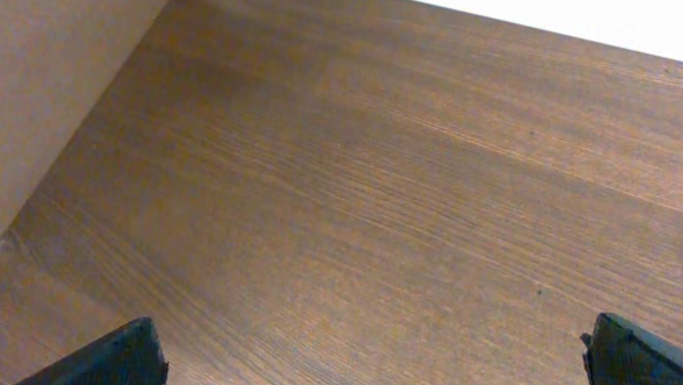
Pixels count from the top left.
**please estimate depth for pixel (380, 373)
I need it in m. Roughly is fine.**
0.36 metres, roughly.

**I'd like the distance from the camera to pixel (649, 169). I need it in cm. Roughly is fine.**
Looks like 36 centimetres.

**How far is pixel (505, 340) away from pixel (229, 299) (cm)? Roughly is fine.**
Straight line: 24 centimetres.

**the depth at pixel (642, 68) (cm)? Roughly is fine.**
Depth: 39 centimetres.

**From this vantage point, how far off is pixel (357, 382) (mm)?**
Approximately 358 millimetres.

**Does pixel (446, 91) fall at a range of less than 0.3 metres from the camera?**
No.

